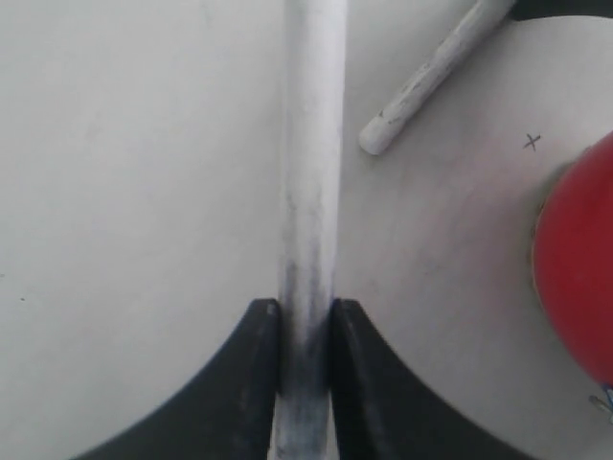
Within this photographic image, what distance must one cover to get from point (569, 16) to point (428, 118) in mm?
85

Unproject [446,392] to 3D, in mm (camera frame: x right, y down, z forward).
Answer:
(72, 94, 242)

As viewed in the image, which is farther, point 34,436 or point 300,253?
point 34,436

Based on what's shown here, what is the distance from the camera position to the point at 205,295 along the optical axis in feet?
0.801

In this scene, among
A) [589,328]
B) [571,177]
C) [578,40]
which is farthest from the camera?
[578,40]

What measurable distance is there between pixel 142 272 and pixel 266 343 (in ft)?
0.557

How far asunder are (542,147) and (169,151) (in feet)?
0.622

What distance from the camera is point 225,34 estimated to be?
242 millimetres

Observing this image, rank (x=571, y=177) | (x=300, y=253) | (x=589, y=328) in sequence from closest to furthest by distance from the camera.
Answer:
(x=300, y=253) → (x=589, y=328) → (x=571, y=177)

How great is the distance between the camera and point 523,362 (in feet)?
0.790

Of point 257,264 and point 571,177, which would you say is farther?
point 257,264

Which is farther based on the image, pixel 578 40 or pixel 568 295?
pixel 578 40

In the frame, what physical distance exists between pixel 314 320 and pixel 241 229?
0.440ft

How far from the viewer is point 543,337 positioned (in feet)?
0.789

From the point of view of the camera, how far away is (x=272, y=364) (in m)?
0.097

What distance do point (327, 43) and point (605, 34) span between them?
0.650 feet

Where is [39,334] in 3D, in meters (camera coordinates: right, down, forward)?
(-0.137, 0.065, 0.247)

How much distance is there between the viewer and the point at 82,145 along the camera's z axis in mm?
245

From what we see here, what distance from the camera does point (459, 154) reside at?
240mm

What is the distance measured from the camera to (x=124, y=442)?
0.199 feet

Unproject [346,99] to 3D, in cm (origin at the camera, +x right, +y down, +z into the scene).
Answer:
(2.1, -5.6, 24.1)

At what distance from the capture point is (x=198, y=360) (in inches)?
9.63

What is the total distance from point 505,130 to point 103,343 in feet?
0.762
